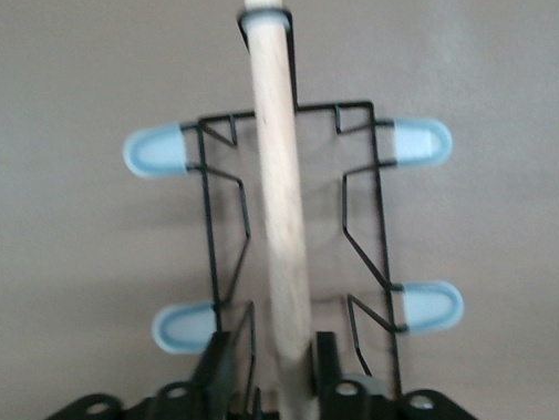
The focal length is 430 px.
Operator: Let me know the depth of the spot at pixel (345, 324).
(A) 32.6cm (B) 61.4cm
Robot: A
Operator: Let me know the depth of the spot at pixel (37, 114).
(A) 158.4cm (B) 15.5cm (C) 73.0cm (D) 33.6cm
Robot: D
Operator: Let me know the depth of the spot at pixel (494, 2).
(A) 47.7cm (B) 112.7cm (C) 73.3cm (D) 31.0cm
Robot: D
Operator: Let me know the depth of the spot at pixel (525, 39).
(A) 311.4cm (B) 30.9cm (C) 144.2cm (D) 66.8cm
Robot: B
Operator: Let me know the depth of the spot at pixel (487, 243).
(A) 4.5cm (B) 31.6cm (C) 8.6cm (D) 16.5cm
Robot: B
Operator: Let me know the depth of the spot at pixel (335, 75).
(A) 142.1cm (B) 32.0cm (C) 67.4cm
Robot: B
